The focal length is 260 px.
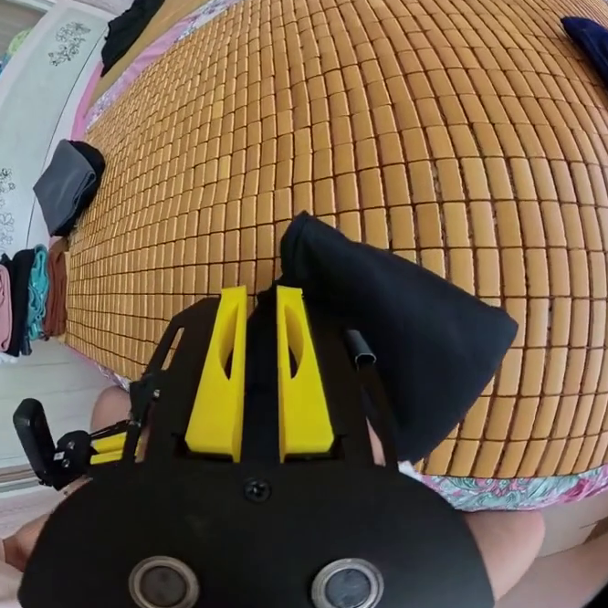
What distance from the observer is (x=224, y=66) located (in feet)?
1.14

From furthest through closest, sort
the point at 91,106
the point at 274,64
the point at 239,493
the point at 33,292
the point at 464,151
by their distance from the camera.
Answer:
the point at 91,106
the point at 33,292
the point at 274,64
the point at 464,151
the point at 239,493

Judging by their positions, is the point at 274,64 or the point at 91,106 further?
the point at 91,106

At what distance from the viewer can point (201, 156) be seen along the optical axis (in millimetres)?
358

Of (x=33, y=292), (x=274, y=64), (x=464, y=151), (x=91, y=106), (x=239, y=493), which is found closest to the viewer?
(x=239, y=493)

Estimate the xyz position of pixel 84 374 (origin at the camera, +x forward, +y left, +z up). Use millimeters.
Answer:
(1103, 1260, -445)

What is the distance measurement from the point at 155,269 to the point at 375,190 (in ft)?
1.21

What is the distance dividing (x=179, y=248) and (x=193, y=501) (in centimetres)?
38.8

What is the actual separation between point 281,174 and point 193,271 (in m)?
0.19

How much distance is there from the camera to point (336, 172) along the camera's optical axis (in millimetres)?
264

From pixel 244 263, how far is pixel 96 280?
48.3 centimetres

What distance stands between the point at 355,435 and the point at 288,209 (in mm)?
272

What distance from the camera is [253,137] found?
0.32 m

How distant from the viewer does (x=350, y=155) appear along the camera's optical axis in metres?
0.26

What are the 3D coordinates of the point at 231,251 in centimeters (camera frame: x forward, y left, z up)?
(32.4, 9.6, 7.0)

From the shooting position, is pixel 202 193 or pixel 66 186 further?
pixel 66 186

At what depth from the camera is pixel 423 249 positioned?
22.8cm

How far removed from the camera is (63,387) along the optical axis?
0.99 m

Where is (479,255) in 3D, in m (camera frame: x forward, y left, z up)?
(0.207, -0.164, 0.041)

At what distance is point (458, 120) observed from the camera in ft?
0.68

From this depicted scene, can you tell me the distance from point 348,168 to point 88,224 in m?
0.76

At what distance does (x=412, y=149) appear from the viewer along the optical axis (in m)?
0.23

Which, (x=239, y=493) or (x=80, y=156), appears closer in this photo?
(x=239, y=493)
